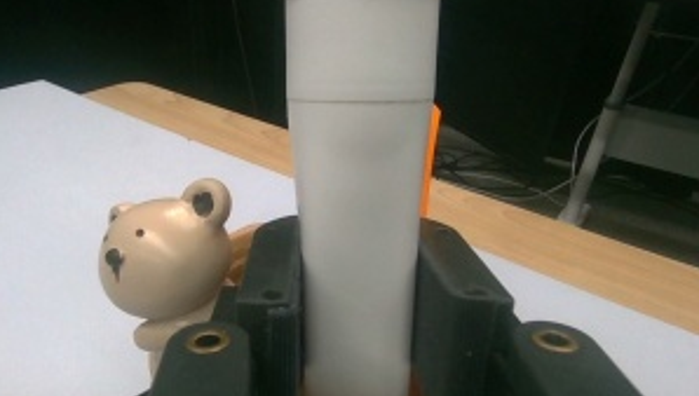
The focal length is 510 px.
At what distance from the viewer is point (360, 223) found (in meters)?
0.07

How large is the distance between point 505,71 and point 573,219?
508 millimetres

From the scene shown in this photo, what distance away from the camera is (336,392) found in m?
0.08

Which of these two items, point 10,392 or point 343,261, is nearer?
point 343,261

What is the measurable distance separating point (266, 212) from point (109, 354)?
0.13 metres

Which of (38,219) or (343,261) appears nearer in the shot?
(343,261)

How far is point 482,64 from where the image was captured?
1758 millimetres

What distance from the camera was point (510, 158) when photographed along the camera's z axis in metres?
1.76

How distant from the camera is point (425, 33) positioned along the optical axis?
0.231ft

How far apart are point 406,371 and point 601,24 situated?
1587 millimetres

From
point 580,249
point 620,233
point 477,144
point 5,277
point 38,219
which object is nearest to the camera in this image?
point 5,277

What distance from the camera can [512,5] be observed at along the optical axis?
162.4 centimetres

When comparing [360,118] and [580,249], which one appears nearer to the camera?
[360,118]

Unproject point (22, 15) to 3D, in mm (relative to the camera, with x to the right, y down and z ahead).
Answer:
(-598, -336, 890)

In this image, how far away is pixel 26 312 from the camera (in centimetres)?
20.4

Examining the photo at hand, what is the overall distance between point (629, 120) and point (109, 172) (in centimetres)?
146.9

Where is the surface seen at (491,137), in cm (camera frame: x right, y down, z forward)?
(47.5, -20.4, 179.7)

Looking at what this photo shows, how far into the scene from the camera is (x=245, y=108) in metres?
1.42

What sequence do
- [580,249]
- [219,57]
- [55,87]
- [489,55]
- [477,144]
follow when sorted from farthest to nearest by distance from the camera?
[477,144] → [489,55] → [219,57] → [55,87] → [580,249]

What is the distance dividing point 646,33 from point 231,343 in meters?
1.48

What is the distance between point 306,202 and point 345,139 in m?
0.01

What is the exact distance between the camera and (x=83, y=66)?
1.04m

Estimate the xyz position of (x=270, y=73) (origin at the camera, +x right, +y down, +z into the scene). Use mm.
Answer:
(-217, -338, 1394)
